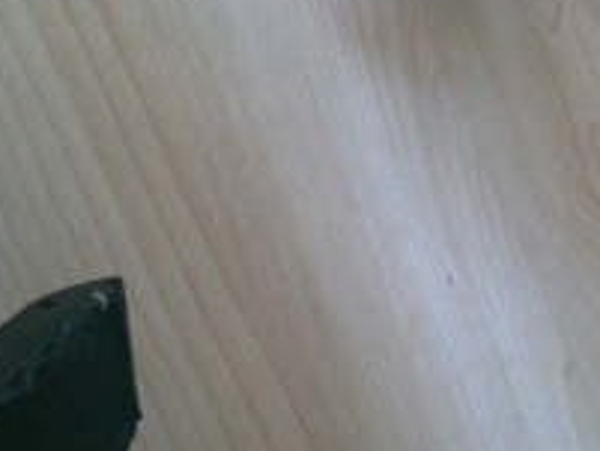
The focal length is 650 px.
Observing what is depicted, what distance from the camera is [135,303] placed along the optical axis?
224mm

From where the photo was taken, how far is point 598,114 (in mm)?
239

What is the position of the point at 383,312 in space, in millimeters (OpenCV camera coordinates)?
(30, 31, 227)

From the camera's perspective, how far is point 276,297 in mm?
226

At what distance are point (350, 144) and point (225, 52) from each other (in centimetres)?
5.4

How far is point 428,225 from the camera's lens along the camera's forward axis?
0.231 meters

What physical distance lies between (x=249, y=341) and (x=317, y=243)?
0.136ft

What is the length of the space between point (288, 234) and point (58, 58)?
3.84 inches

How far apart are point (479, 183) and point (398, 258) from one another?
41mm

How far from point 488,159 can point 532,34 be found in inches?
2.05

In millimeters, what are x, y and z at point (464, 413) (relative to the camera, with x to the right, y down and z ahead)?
(59, 67, 224)

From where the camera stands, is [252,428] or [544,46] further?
[544,46]

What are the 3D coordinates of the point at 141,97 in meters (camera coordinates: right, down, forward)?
(-0.053, -0.044, 0.233)

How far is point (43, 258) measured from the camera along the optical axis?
8.86 inches

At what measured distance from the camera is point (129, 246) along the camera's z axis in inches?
8.92

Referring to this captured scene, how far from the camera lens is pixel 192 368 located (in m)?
0.223

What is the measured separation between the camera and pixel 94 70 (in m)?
0.233

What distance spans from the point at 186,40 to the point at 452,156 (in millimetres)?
102

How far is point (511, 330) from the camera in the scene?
0.228 meters
